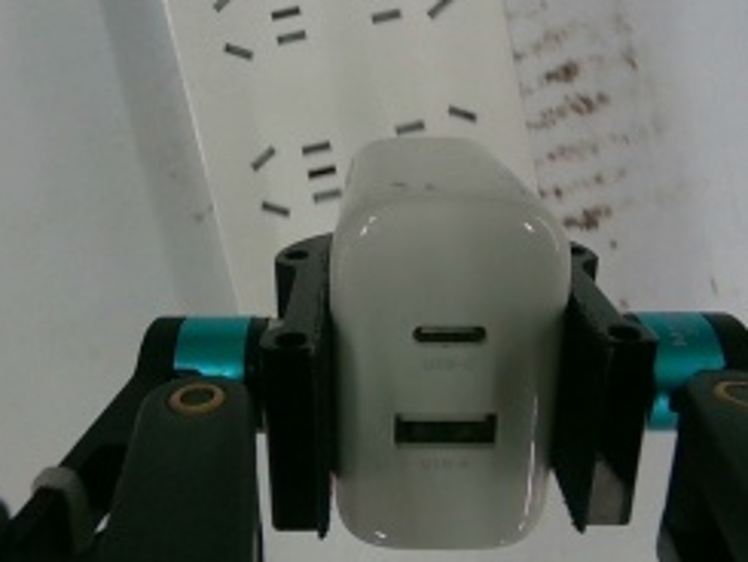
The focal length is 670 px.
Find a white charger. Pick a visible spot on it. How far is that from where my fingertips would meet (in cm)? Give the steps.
Where the fingertips would meet: pixel (411, 288), depth ~ 11.2 cm
White charger: pixel (447, 355), depth ~ 8.5 cm
Forward = object depth - fingertip depth = 8.5 - 11.2 = -2.7 cm
Right of the fingertips ~ 0.2 cm
Down from the fingertips ~ 0.7 cm
Total distance = sqrt(forward**2 + right**2 + down**2) = sqrt((-2.7)**2 + 0.2**2 + 0.7**2) = 2.8 cm
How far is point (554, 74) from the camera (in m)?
0.201
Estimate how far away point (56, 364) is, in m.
0.211
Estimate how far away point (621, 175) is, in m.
0.205
